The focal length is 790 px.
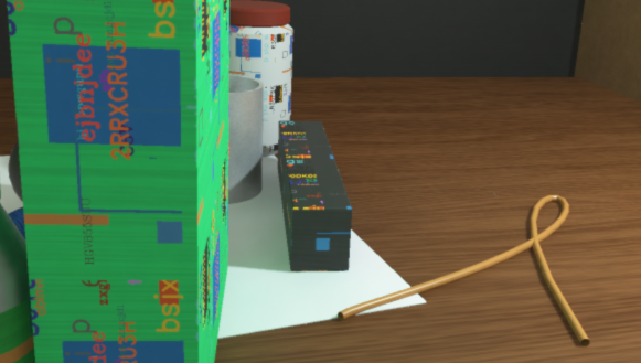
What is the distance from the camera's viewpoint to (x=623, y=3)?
998mm

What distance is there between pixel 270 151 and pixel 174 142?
1.369ft

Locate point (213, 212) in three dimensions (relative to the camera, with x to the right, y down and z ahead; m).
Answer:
(-0.048, 0.014, 0.357)

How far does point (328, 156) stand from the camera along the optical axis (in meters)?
0.566

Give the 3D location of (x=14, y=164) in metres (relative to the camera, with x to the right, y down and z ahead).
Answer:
(-0.196, -0.011, 0.521)

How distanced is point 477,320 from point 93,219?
0.772 ft

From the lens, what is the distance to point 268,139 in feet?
2.250

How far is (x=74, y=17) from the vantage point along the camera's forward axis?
0.846ft

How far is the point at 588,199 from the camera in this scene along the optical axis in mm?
627

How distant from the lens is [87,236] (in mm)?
284

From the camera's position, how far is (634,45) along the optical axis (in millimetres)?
979

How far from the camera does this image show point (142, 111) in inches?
10.61

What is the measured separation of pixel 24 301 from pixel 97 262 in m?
0.032
